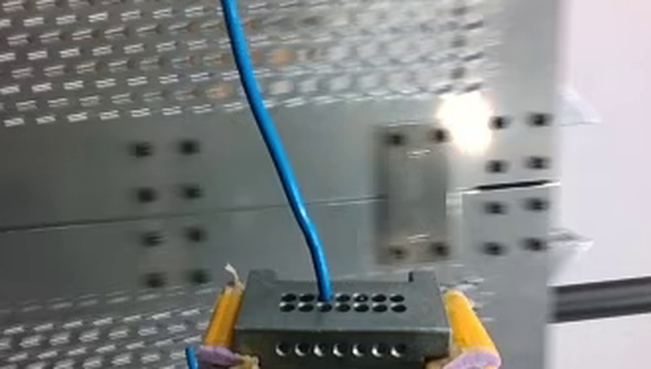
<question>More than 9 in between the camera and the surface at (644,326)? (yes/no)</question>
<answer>yes</answer>
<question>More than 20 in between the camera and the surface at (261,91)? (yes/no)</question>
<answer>no</answer>
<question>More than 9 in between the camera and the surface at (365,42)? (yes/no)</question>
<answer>yes</answer>
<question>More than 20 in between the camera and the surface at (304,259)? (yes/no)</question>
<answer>no</answer>
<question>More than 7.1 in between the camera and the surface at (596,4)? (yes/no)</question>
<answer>yes</answer>
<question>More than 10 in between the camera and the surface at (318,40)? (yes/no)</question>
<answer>yes</answer>
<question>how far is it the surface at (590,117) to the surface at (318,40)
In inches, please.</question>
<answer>8.1 in</answer>
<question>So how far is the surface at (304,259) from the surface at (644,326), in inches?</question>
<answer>11.1 in</answer>
